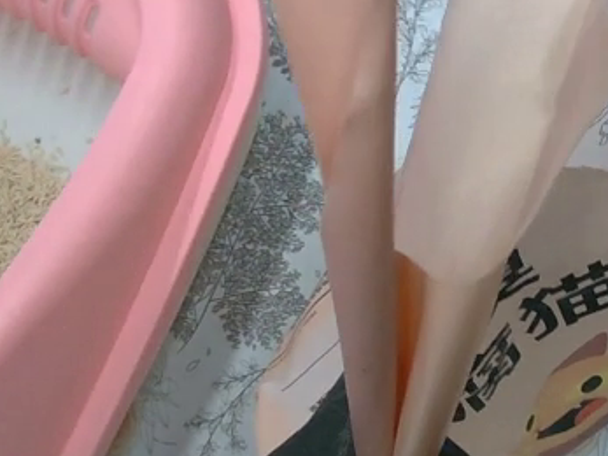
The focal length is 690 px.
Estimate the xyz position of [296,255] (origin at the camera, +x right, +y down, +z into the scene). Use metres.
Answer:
(-0.003, 0.014, 0.352)

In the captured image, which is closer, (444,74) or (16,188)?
(444,74)

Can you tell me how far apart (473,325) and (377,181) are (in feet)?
0.078

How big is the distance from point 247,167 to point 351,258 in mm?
290

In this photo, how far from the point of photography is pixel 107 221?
258mm

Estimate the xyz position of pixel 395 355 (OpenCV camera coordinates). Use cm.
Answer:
(1.1, 1.5, 8.2)

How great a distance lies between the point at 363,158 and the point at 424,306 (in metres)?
0.022

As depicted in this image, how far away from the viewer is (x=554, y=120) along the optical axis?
0.330 ft

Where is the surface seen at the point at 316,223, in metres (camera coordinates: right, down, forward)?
(0.007, -0.002, 0.351)

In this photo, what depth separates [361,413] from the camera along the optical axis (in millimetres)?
85

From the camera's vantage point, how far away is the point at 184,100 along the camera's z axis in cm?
27.1

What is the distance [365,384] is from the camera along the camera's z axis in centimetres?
8.3

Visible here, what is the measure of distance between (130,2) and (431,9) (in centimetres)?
14.6

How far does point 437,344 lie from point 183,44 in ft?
0.697

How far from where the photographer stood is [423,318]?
0.083 m

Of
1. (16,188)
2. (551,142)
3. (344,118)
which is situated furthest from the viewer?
(16,188)

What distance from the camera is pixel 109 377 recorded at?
0.921 feet

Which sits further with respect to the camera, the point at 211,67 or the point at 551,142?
the point at 211,67

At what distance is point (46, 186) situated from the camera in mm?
384

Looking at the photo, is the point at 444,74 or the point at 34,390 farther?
the point at 34,390

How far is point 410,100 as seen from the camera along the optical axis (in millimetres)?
344

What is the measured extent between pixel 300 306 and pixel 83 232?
129 mm

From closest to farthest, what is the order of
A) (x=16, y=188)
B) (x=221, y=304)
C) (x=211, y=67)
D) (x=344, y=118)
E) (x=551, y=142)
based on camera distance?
(x=344, y=118) → (x=551, y=142) → (x=211, y=67) → (x=221, y=304) → (x=16, y=188)
